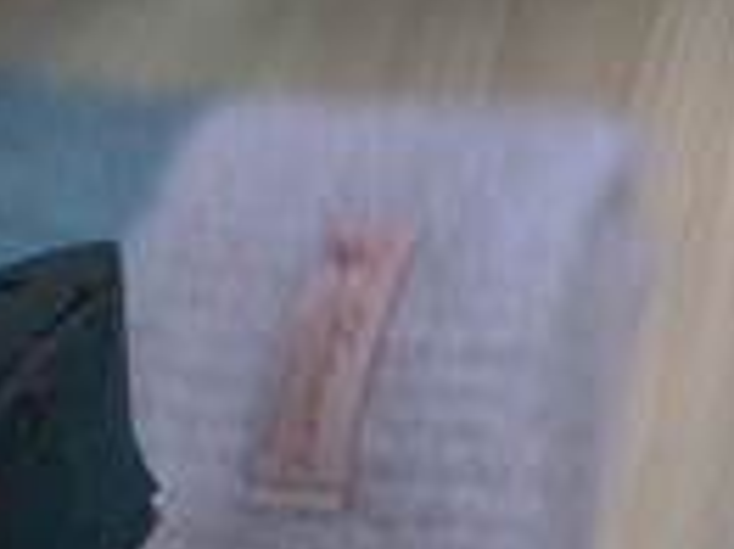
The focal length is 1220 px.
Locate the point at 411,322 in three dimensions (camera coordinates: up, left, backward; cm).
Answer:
(-0.6, -0.5, -14.0)

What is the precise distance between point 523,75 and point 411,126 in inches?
1.03

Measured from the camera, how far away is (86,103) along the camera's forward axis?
0.190m

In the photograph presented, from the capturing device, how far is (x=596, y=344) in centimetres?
15.1

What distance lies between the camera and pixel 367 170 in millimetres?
159

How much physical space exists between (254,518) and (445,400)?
0.024m

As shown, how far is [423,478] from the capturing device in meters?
0.130

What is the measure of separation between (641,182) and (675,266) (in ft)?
0.049

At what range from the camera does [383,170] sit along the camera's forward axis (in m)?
0.158

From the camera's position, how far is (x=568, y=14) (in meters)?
0.189

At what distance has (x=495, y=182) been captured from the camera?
0.155 m

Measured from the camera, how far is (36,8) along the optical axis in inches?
8.28

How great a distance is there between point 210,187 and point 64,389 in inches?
2.99

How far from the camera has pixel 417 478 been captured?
130 millimetres

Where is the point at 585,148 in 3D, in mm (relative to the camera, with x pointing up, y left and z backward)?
(17, -29, -160)

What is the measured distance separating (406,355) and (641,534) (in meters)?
0.034

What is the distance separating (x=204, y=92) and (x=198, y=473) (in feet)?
0.257

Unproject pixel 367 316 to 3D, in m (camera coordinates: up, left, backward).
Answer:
(-0.005, 0.000, -0.141)
